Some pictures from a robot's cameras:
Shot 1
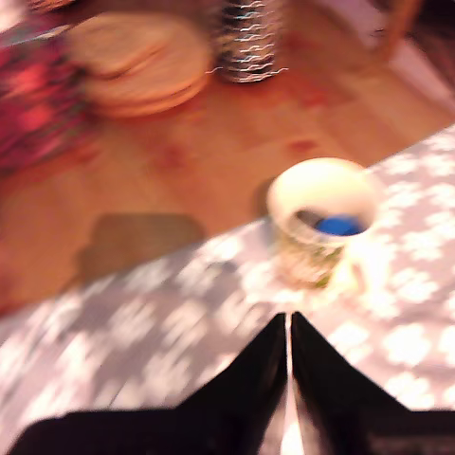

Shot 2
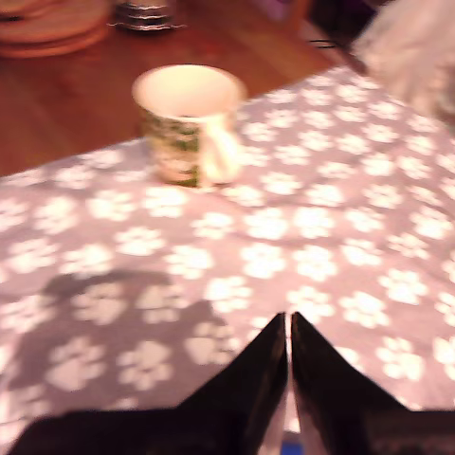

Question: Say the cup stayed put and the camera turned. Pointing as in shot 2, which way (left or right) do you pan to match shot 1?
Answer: left

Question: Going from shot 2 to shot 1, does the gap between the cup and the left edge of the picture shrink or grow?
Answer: grow

